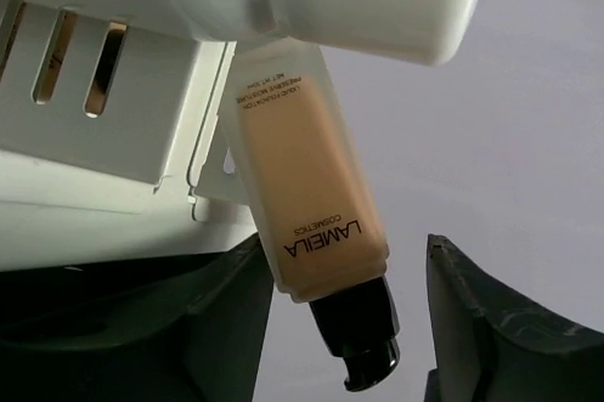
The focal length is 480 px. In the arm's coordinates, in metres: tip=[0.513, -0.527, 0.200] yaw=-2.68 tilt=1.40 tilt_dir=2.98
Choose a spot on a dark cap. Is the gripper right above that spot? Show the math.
Dark cap: pixel (357, 324)
Where the gripper would land: (228, 218)
Gap right in the picture ≈ -0.019 m, ignoring height (the point only appears right of the landing spot because of the viewpoint)
Gap up in the picture ≈ 0.020 m, ignoring height (the point only appears below the landing spot because of the viewpoint)
Picture right, in the arm's axes = (cos(yaw), sin(yaw)) = (cos(-2.68), sin(-2.68)) = (-0.895, -0.445)
Picture up, in the arm's axes = (-sin(yaw), cos(yaw)) = (0.445, -0.895)
Move = gap right × picture right + gap up × picture up = -0.019 × (-0.895, -0.445) + 0.020 × (0.445, -0.895) = (0.026, -0.009) m
Target = tip + move = (0.513, -0.527) + (0.026, -0.009) = (0.539, -0.536) m
Distance to move = √(0.026² + (-0.009)²) = 0.028 m
Lined up (within 0.02 m)? 0.028 ≥ 0.02, so no
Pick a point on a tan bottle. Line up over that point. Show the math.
Tan bottle: pixel (320, 227)
Where the gripper would land: (228, 218)
Gap right in the picture ≈ 0.004 m
Gap up in the picture ≈ 0.025 m
Picture right, in the arm's axes = (cos(yaw), sin(yaw)) = (cos(-2.68), sin(-2.68)) = (-0.895, -0.445)
Picture up, in the arm's axes = (-sin(yaw), cos(yaw)) = (0.445, -0.895)
Move = gap right × picture right + gap up × picture up = 0.004 × (-0.895, -0.445) + 0.025 × (0.445, -0.895) = (0.008, -0.024) m
Target = tip + move = (0.513, -0.527) + (0.008, -0.024) = (0.521, -0.551) m
Distance to move = √(0.008² + (-0.024)²) = 0.025 m
Lined up before the move (within 0.02 m)? 0.025 ≥ 0.02, so no
